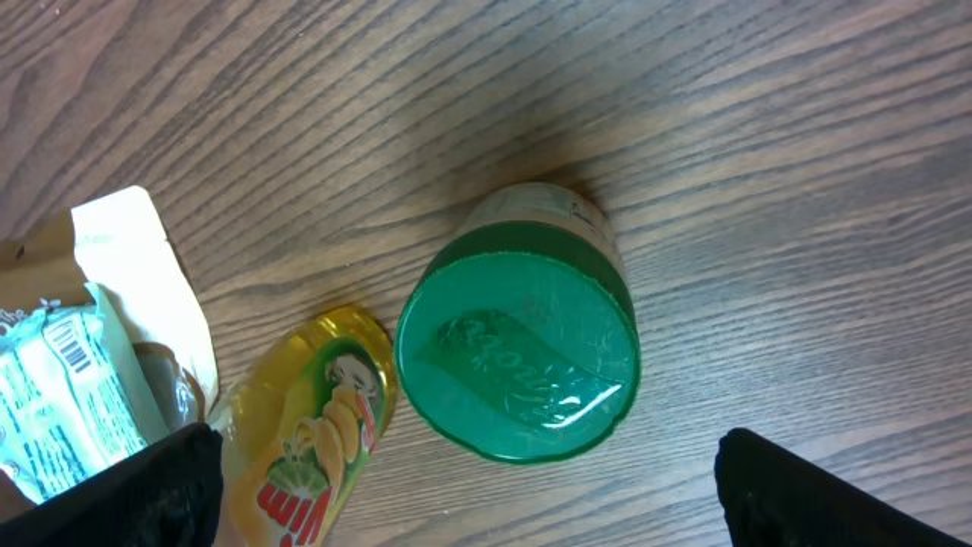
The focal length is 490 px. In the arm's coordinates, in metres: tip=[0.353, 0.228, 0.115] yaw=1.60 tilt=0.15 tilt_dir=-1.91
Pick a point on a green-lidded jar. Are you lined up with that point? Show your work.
Green-lidded jar: pixel (518, 354)
Where the gripper would land: (503, 351)
Error right in the picture ≈ 0.005 m
Error up in the picture ≈ -0.001 m
Picture right, in the arm's axes = (cos(yaw), sin(yaw)) = (cos(1.60), sin(1.60)) = (-0.029, 1.000)
Picture up, in the arm's axes = (-sin(yaw), cos(yaw)) = (-1.000, -0.029)
Move = error right · picture right + error up · picture up = 0.005 · (-0.029, 1.000) + (-0.001) · (-1.000, -0.029) = (0.001, 0.005) m
Target = tip + move = (0.353, 0.228) + (0.001, 0.005) = (0.354, 0.233) m
Distance to move = √(0.001² + 0.005²) = 0.005 m
Lined up (within 0.02 m)? 0.005 < 0.02, so yes
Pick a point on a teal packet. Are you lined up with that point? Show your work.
Teal packet: pixel (79, 407)
Where the gripper would land: (503, 351)
Error right in the picture ≈ -0.200 m
Error up in the picture ≈ -0.074 m
Picture right, in the arm's axes = (cos(yaw), sin(yaw)) = (cos(1.60), sin(1.60)) = (-0.029, 1.000)
Picture up, in the arm's axes = (-sin(yaw), cos(yaw)) = (-1.000, -0.029)
Move = error right · picture right + error up · picture up = -0.200 · (-0.029, 1.000) + (-0.074) · (-1.000, -0.029) = (0.080, -0.198) m
Target = tip + move = (0.353, 0.228) + (0.080, -0.198) = (0.433, 0.030) m
Distance to move = √(0.080² + (-0.198)²) = 0.214 m
Lined up (within 0.02 m)? 0.214 ≥ 0.02, so no
